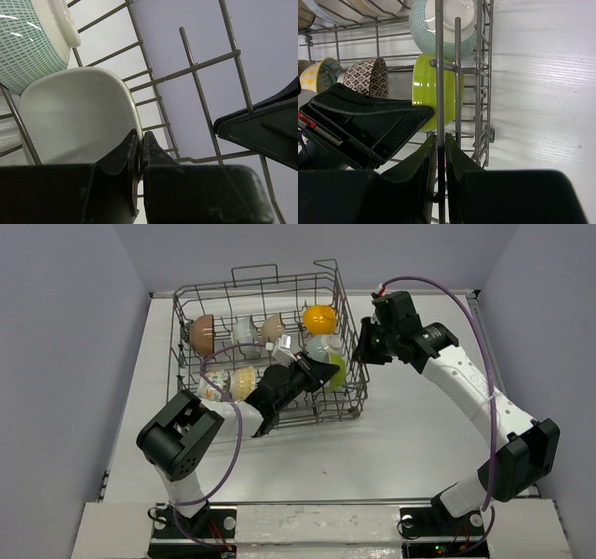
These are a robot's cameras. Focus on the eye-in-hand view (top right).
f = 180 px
aligned with the dish rack at (x=439, y=56) within 2.6 centimetres? Return a boolean.
Answer:
false
How far past the fingertips, in the pointing direction, is the green bowl at (x=426, y=86)? A rough figure will do. Write numbers in words.
Answer:
seven centimetres
Tell me if the tool tip is pointed at the green bowl at (x=426, y=86) with no more than 0.96 centimetres of miss. Return a boolean.
Answer:
false
So is the brown-patterned bowl at (x=368, y=77) left of the fingers, or right of them?
Answer:
left
How deep is the brown-patterned bowl at (x=368, y=77) relative to the fingertips, in the gripper's pointing direction? A rough figure will do. Write numbers in words.
Answer:
thirteen centimetres
